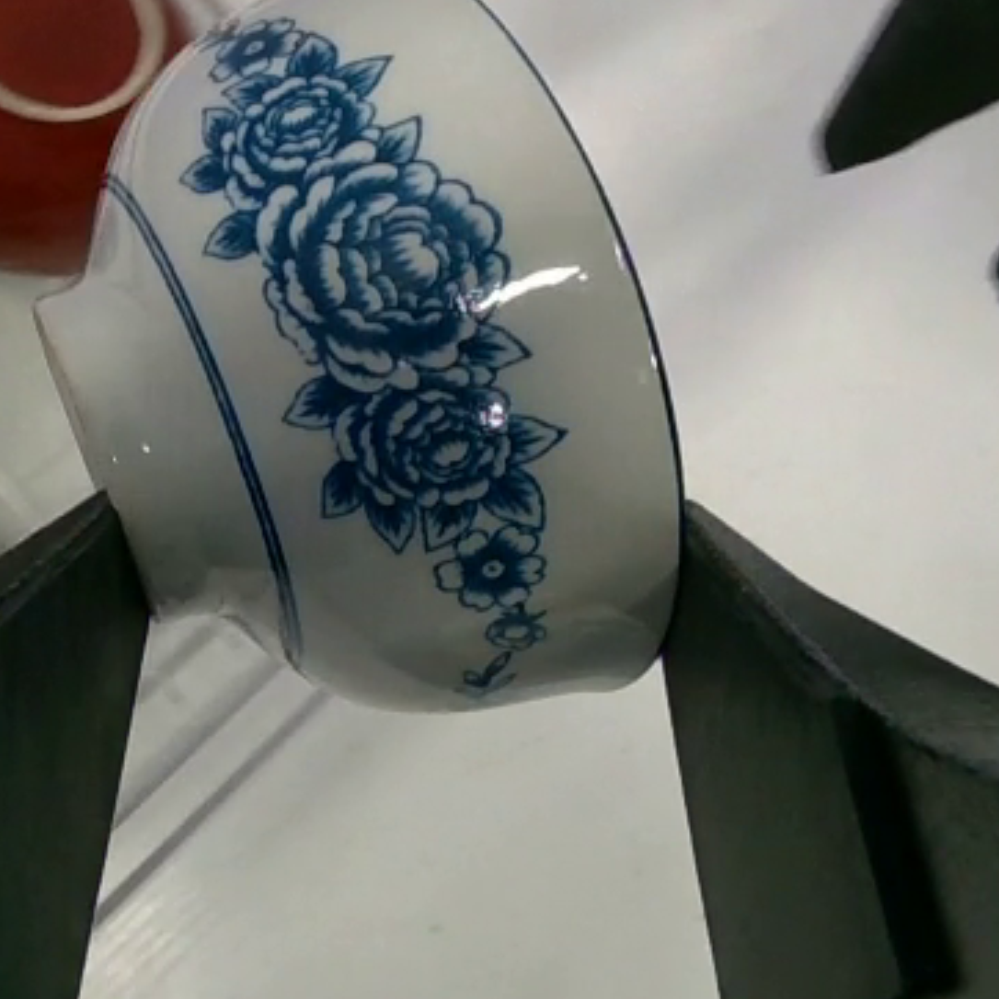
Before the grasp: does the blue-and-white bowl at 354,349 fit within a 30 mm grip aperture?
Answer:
No
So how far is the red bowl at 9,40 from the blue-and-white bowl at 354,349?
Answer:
234 mm
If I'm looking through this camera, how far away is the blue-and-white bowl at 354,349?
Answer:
115 mm
